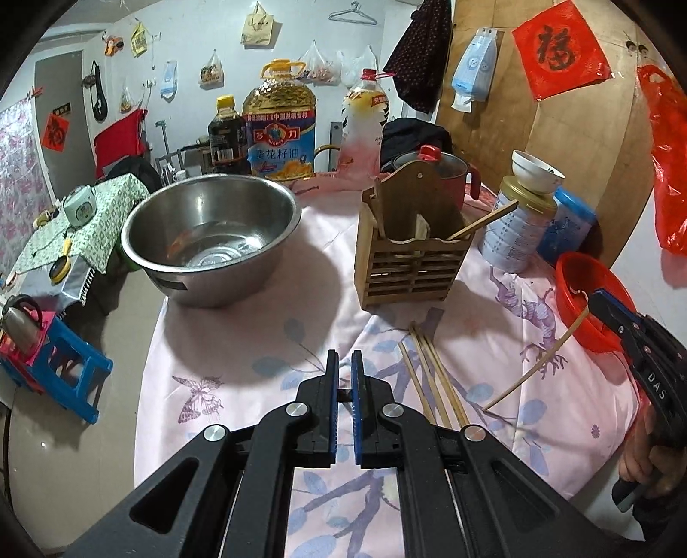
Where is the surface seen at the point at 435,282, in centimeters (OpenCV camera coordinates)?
(13.2, -1.4, 37.0)

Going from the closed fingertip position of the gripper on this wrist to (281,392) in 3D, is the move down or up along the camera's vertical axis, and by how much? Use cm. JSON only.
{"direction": "down", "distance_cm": 8.1}

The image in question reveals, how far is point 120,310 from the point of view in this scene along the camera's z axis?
1.18 m

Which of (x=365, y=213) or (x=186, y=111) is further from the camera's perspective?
(x=186, y=111)

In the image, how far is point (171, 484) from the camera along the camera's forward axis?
39 millimetres

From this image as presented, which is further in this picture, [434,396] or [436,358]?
[436,358]

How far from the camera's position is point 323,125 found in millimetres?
2173

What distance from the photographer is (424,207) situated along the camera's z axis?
33.8 cm

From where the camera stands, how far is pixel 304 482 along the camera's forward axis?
0.709 feet

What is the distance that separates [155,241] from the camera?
0.35m

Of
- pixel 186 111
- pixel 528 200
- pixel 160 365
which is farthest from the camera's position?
pixel 186 111

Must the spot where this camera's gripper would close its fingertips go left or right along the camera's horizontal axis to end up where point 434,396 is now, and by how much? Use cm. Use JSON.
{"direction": "right", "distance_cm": 11.0}

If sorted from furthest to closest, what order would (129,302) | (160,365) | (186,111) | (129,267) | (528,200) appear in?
(186,111)
(129,267)
(129,302)
(528,200)
(160,365)

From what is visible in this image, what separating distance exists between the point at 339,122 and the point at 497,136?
6.215 feet

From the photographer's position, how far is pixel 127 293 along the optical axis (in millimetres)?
1261

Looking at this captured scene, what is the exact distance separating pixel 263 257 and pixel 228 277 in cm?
4.9

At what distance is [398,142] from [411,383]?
989mm

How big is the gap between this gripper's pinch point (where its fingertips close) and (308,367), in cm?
19.4

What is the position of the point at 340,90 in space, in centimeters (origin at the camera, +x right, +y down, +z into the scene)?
(-3.9, -185.3, 191.6)

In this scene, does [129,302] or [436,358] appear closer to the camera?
[436,358]

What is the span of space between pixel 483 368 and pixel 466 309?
0.11 meters

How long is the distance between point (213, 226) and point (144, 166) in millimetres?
2059

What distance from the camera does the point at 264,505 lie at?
0.122 ft

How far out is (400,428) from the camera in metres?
0.07

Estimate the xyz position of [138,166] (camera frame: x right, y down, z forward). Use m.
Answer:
(-1.716, -1.048, 1.509)

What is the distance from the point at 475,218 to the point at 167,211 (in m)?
0.66

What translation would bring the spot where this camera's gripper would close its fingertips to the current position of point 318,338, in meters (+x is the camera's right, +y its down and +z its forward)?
(-0.034, 0.026, 0.211)
